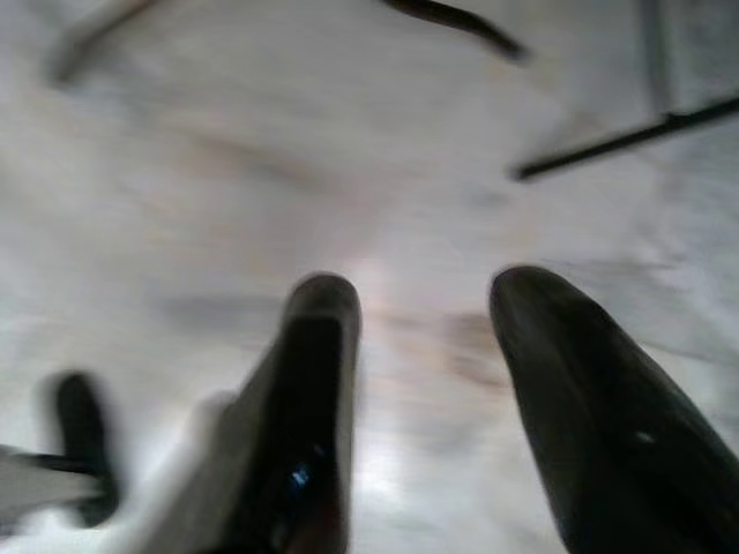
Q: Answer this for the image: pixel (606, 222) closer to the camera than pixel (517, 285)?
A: No
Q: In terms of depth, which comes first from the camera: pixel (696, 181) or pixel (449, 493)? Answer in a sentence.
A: When pixel (696, 181) and pixel (449, 493) are compared by distance to the camera, the closer is pixel (449, 493).
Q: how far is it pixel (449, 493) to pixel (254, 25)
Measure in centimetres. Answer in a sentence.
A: In the real scene, pixel (449, 493) and pixel (254, 25) are separated by 69 centimeters, point to point.
